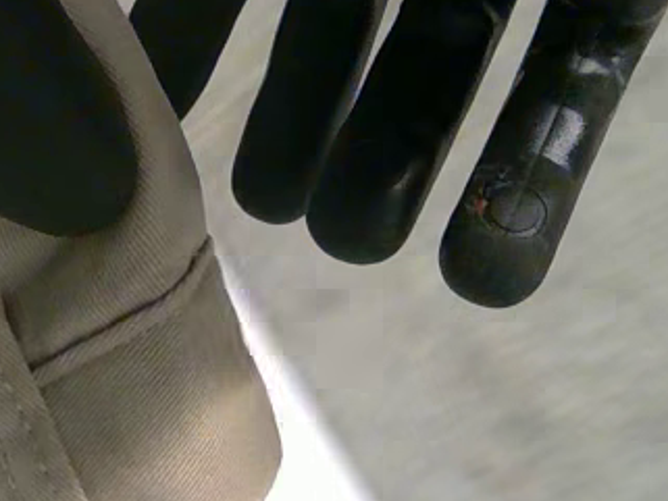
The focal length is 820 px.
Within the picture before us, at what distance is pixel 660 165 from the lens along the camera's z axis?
66.6 centimetres

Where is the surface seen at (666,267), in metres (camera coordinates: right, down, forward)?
(0.258, 0.014, 0.671)

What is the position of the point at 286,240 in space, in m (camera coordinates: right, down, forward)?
(-0.046, -0.009, 0.771)

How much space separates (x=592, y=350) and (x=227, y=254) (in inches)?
13.27

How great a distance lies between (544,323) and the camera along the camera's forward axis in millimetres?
703

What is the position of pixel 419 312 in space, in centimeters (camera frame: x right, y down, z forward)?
(7.4, 5.6, 73.7)

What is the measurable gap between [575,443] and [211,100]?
449 mm

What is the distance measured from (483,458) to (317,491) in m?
0.151

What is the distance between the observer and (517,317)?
71.0cm

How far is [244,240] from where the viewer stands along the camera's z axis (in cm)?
78.6

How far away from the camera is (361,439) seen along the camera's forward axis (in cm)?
76.4

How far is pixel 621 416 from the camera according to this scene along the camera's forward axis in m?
0.690

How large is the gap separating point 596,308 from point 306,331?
25.3cm

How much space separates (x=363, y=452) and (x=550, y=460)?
165 mm

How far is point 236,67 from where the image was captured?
77.4cm

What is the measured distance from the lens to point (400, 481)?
75.5 cm

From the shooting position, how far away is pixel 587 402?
0.697 m
